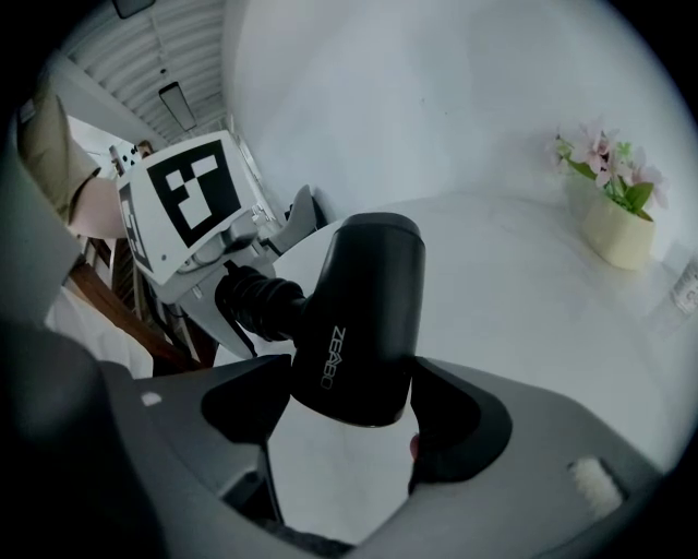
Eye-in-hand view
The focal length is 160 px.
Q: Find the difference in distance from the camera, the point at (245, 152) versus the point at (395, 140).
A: 1602 millimetres.
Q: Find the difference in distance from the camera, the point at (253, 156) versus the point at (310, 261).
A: 1434 millimetres.
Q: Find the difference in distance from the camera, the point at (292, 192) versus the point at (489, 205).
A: 1139 millimetres.
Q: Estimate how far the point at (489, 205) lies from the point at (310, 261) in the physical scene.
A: 390 millimetres.
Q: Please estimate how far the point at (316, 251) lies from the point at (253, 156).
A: 2468 millimetres.
